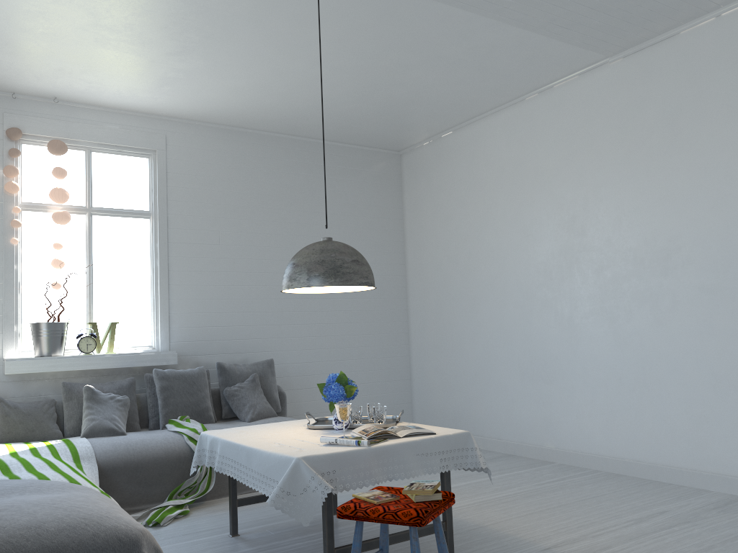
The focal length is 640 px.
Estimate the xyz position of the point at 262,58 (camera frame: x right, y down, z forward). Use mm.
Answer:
(-903, -1950, 5426)

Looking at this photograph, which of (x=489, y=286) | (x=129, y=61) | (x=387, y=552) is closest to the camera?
(x=387, y=552)

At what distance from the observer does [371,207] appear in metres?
8.07

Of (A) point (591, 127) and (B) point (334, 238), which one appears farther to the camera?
(B) point (334, 238)

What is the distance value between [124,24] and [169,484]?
140 inches

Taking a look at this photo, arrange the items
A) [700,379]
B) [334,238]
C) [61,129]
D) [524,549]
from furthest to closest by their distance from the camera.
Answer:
[334,238] > [61,129] > [700,379] > [524,549]

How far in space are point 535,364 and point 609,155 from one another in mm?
2134

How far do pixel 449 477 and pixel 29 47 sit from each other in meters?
4.56

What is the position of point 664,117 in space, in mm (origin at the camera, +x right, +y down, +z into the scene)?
(2435, -1413, 5272)

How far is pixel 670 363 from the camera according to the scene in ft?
17.1

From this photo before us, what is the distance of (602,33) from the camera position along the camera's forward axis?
17.1ft

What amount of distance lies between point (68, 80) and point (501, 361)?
499cm

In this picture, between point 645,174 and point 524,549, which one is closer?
point 524,549

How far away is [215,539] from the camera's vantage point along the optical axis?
4193 millimetres

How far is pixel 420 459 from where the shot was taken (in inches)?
137

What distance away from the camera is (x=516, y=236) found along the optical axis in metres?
6.65

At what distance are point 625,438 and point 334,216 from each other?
408 cm

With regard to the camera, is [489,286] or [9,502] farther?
[489,286]

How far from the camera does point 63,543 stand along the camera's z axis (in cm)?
274

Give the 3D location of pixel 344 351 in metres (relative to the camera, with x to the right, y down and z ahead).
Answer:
(-0.30, 0.77, 7.68)

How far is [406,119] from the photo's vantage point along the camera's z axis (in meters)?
7.10

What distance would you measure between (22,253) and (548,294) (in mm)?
5017

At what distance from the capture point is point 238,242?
23.2 feet
